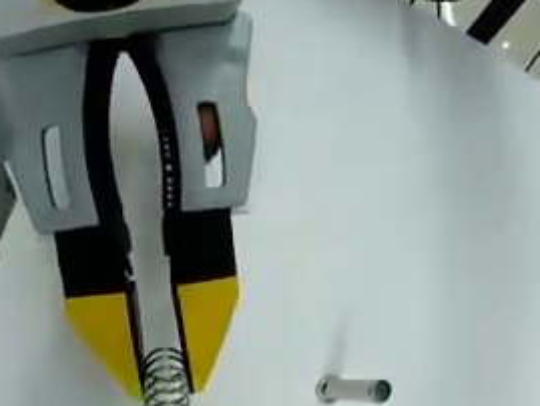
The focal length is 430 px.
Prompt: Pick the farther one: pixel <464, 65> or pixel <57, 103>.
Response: pixel <464, 65>

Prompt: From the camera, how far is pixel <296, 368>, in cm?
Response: 23.2

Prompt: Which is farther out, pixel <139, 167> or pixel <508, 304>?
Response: pixel <508, 304>

